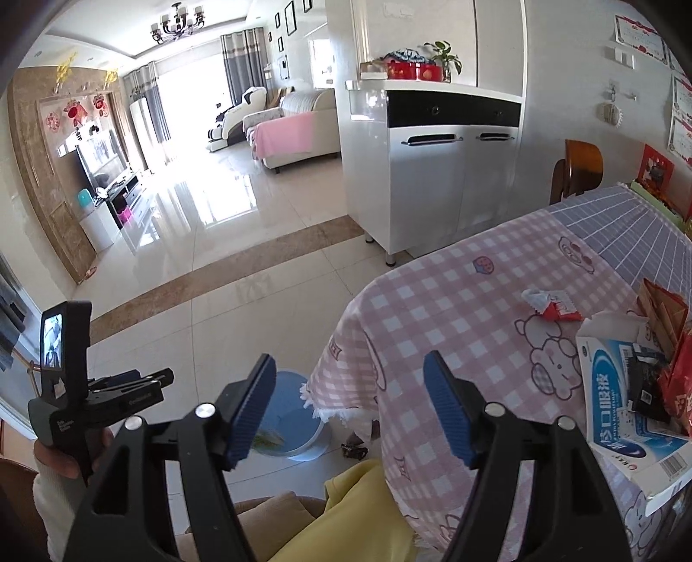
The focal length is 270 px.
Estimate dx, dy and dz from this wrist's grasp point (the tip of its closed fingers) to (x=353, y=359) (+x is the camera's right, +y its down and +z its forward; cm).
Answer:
(0.3, 3.0, 12.0)

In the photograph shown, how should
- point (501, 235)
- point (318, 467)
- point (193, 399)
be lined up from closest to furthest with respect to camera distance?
point (501, 235) < point (318, 467) < point (193, 399)

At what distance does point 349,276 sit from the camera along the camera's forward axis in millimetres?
1303

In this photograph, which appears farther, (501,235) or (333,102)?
(333,102)

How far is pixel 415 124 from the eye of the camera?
85.2cm

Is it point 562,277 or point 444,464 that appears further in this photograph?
point 562,277

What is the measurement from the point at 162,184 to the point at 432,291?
435.9 centimetres

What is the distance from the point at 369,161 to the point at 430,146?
28.8 cm

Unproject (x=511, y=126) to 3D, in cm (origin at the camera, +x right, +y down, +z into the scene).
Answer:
(86.4, -86.3, 101.9)

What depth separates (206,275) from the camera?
1416 mm

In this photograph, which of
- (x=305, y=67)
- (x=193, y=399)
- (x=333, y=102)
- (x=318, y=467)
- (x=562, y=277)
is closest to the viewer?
(x=562, y=277)

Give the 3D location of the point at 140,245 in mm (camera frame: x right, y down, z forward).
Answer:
(-1871, -395, 1840)

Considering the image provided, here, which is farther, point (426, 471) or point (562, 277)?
point (562, 277)

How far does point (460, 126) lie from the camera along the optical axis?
92.5cm

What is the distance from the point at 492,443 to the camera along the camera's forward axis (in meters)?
0.057

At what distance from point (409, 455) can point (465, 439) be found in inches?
3.72

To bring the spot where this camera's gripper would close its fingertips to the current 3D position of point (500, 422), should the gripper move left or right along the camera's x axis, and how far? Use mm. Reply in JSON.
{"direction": "right", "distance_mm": 45}

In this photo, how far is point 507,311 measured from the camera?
200mm

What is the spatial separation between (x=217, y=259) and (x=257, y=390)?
164.7 centimetres

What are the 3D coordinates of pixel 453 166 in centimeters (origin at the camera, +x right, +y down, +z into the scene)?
(47.6, -56.1, 105.4)

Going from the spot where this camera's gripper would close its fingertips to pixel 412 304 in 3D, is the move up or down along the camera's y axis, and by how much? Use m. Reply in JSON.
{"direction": "up", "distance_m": 0.024}

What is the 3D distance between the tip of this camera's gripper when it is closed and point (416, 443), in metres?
0.072

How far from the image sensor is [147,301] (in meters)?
1.305

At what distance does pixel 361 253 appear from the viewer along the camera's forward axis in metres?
1.420

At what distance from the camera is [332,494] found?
12.63 inches

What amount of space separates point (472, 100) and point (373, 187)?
640mm

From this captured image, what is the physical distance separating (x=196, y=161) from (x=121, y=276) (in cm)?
305.6
